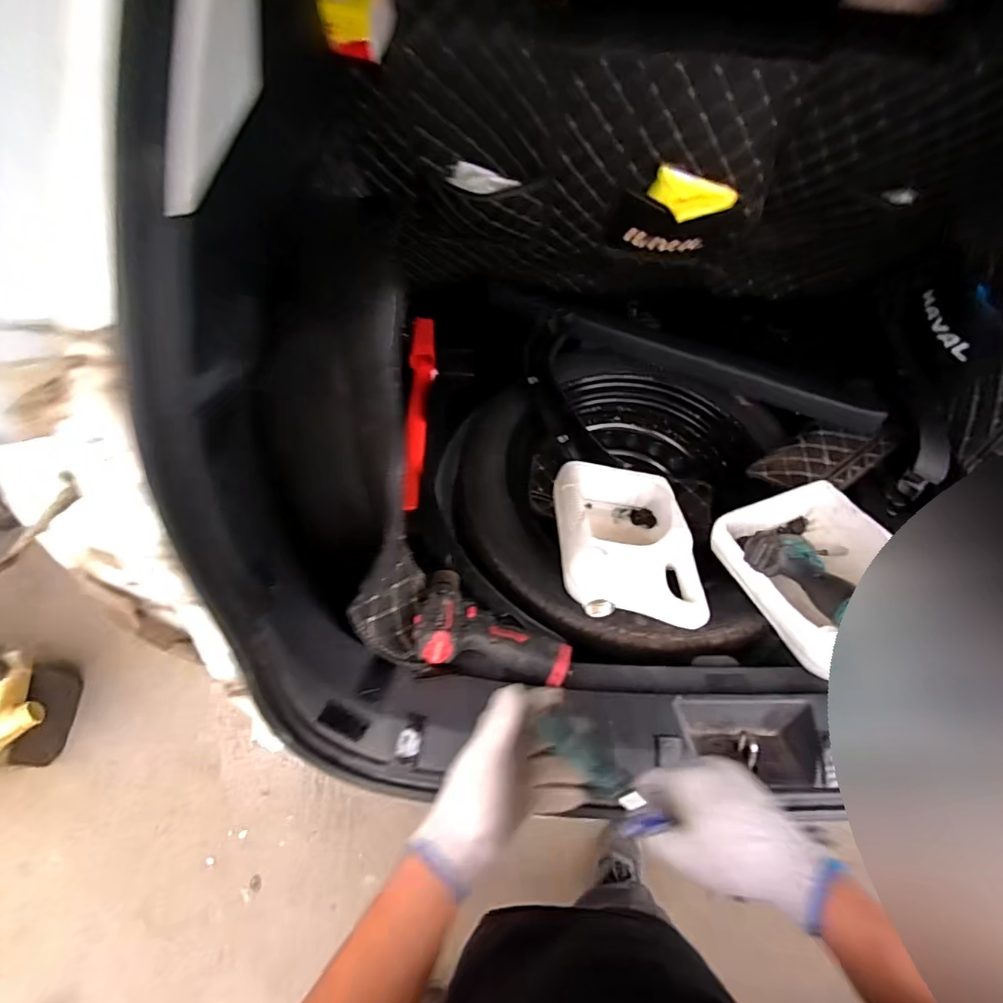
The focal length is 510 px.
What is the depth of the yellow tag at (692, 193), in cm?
77.9
